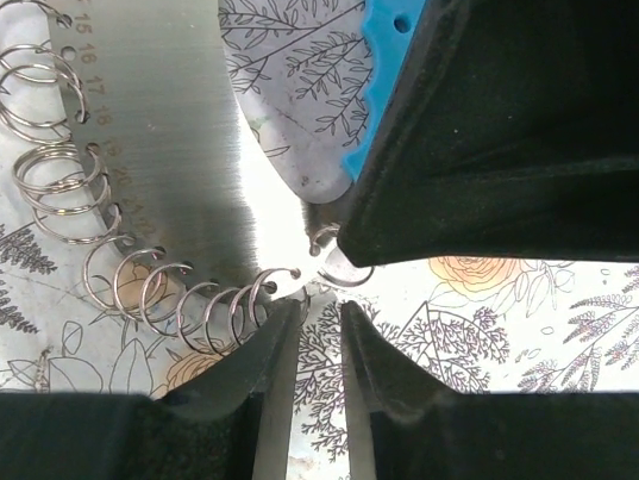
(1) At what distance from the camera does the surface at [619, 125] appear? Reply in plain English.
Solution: Looking through the camera, the surface at [619, 125] is about 0.079m away.
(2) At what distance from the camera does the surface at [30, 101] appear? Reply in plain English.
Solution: Looking through the camera, the surface at [30, 101] is about 0.140m away.
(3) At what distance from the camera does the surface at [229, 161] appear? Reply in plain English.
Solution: Looking through the camera, the surface at [229, 161] is about 0.151m away.
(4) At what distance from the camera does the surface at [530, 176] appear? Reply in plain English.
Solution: Looking through the camera, the surface at [530, 176] is about 0.088m away.
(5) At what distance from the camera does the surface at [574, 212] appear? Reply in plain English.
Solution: Looking through the camera, the surface at [574, 212] is about 0.098m away.
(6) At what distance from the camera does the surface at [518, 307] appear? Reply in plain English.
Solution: Looking through the camera, the surface at [518, 307] is about 0.171m away.
